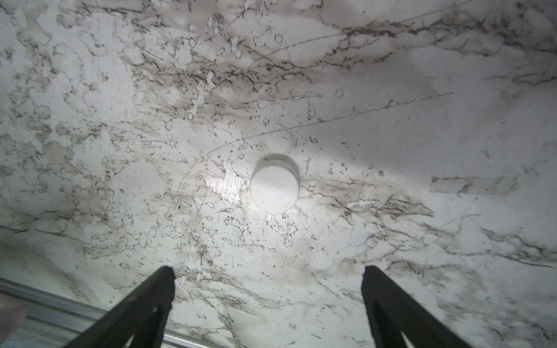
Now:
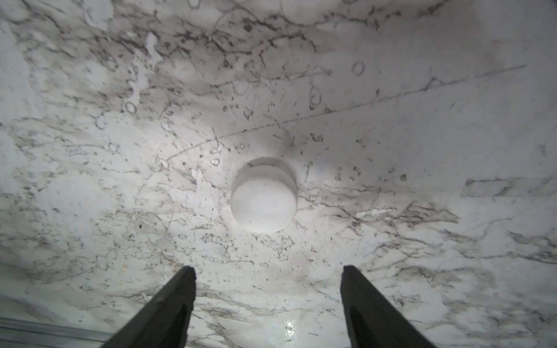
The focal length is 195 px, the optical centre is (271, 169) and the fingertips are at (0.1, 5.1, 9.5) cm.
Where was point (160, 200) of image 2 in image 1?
[198, 185]
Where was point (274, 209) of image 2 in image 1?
[282, 192]
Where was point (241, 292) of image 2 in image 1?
[251, 279]
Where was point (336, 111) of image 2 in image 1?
[326, 121]
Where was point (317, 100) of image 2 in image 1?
[312, 113]
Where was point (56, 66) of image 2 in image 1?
[150, 90]
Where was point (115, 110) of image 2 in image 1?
[180, 118]
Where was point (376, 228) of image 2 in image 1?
[365, 218]
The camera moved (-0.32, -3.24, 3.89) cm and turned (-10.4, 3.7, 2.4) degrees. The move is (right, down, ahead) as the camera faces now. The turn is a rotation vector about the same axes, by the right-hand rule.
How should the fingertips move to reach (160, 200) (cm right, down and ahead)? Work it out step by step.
Same point in image 1: (198, 185)
Lens distortion: small
Corrected for the turn = (198, 185) rotated by (10.4, -3.7, -2.4) degrees = (183, 153)
Shift in y = 153 - 200 = -47 px
Pixels from centre = 153 - 169 = -16 px
Depth = (focal length · move down - pixels from centre · move ahead) / shift = (195 · (-3.24) - (-16) · 3.89) / (-47) = (-631.8 - (-62.24)) / (-47) = -569.56 / (-47) = 12.1 cm
Right of the camera ≈ -6.8 cm
Down from the camera ≈ 1.8 cm
Offset = (right, down, depth) - fingertips = (-6.8, 1.8, 12.1) - (0.1, 5.1, 9.5) = (-6.9, -3.3, 2.6) cm
Between the fingers? no
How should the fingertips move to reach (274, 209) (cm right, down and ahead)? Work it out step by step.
Same point in image 1: (282, 192)
Lens distortion: small
Corrected for the turn = (282, 192) rotated by (10.4, -3.7, -2.4) degrees = (270, 156)
Shift in y = 156 - 209 = -53 px
Pixels from centre = 156 - 169 = -13 px
Depth = (focal length · move down - pixels from centre · move ahead) / shift = (195 · (-3.24) - (-13) · 3.89) / (-53) = (-631.8 - (-50.57)) / (-53) = -581.23 / (-53) = 11.0 cm
Right of the camera ≈ 0.2 cm
Down from the camera ≈ 2.1 cm
Offset = (right, down, depth) - fingertips = (0.2, 2.1, 11.0) - (0.1, 5.1, 9.5) = (0.1, -3.0, 1.5) cm
Between the fingers? no
